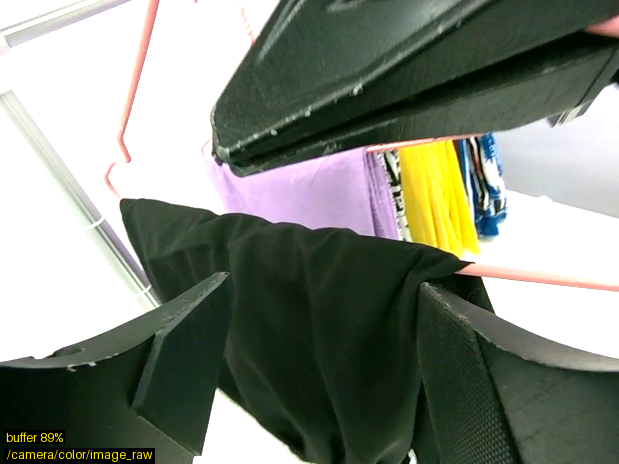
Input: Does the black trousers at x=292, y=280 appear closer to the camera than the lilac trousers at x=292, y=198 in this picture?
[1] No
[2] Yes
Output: [2]
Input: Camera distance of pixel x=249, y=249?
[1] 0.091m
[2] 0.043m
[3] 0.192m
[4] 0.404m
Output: [3]
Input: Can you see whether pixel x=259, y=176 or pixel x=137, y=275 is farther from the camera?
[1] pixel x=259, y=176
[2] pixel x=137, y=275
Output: [1]
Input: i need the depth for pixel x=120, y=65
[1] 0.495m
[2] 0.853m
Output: [1]
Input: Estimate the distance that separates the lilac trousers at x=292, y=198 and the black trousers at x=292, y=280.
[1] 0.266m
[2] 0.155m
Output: [1]
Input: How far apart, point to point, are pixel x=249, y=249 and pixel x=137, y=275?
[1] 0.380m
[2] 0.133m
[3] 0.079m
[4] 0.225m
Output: [4]
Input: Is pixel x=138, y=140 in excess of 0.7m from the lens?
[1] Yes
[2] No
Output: [2]
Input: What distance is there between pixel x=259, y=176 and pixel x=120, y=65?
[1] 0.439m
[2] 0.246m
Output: [2]
